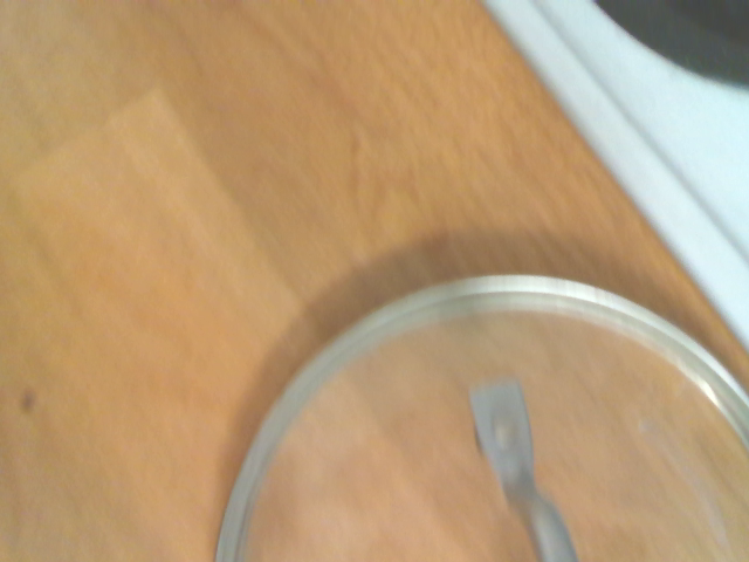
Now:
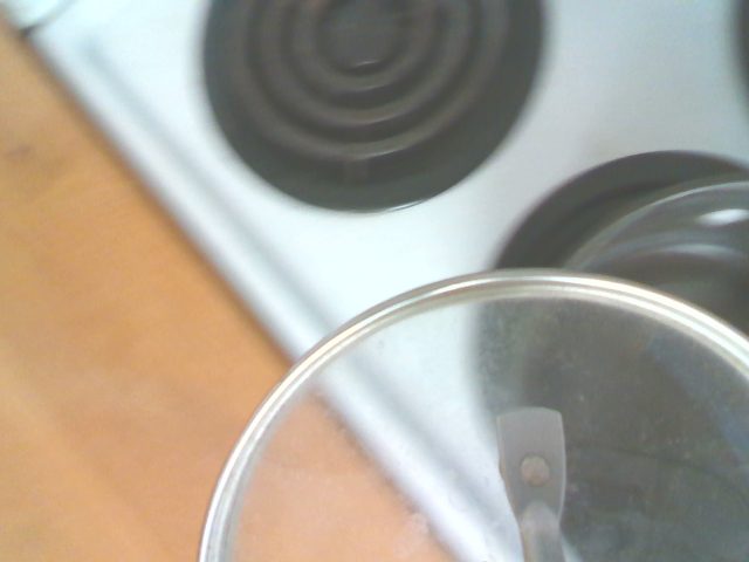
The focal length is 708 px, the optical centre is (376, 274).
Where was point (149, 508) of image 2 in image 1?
[455, 516]
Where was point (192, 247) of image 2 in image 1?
[551, 111]
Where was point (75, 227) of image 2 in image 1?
[372, 52]
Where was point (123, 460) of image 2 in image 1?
[417, 428]
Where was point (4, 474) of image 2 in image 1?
[212, 424]
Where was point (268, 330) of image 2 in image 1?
[666, 256]
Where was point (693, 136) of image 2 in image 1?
out of view
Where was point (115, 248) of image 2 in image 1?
[431, 94]
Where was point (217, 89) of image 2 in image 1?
out of view
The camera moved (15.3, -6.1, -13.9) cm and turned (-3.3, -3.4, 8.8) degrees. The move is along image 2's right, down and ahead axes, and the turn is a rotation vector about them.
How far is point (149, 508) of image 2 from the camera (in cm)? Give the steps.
Same point in image 1: (455, 516)
Lens distortion: small
Corrected for the turn = (455, 516) rotated by (3.3, 3.4, -8.8) degrees = (529, 456)
Disparity in x = 529 - 149 = 380 px
Pixels from centre = 529 - 376 = 153 px
Depth = (focal length * move right - pixels from centre * move ahead) / disparity = (708 * 15.3 - 153 * (-13.9)) / 380 = (10832.4 - (-2126.7)) / 380 = 12959.1 / 380 = 34.1 cm
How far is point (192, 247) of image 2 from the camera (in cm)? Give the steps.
Same point in image 1: (551, 111)
Lens distortion: small
Corrected for the turn = (551, 111) rotated by (3.3, 3.4, -8.8) degrees = (568, 36)
Disparity in x = 568 - 192 = 376 px
Pixels from centre = 568 - 376 = 192 px
Depth = (focal length * move right - pixels from centre * move ahead) / disparity = (708 * 15.3 - 192 * (-13.9)) / 376 = (10832.4 - (-2668.8)) / 376 = 13501.2 / 376 = 35.9 cm
